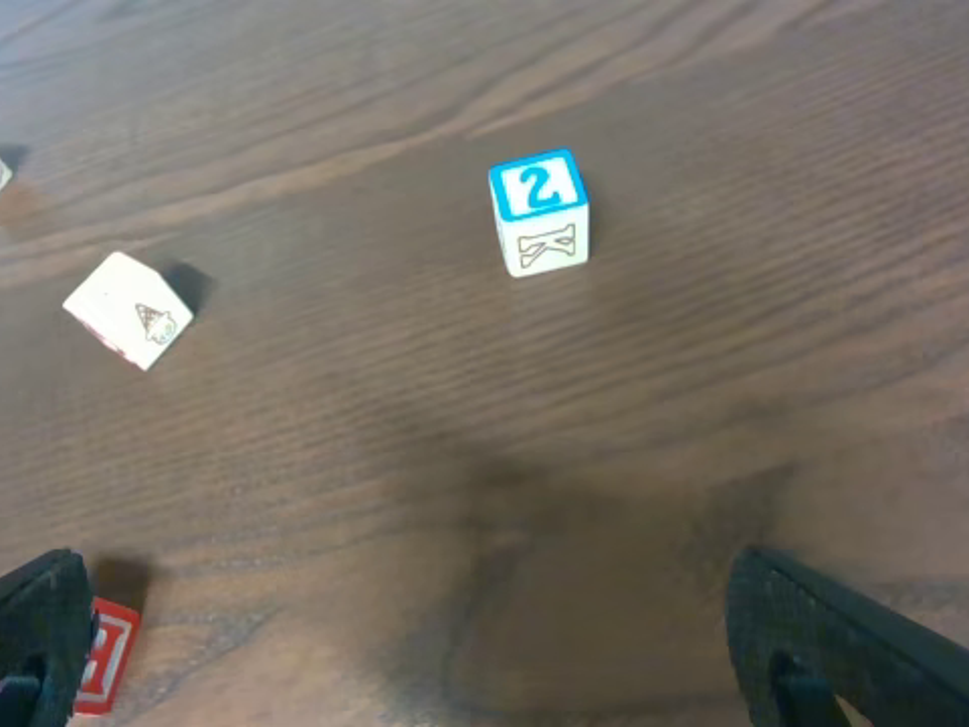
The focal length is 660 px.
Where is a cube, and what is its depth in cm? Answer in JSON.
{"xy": [537, 190], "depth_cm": 22.4}
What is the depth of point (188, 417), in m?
0.245
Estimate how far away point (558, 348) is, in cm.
22.4
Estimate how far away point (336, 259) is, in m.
0.270
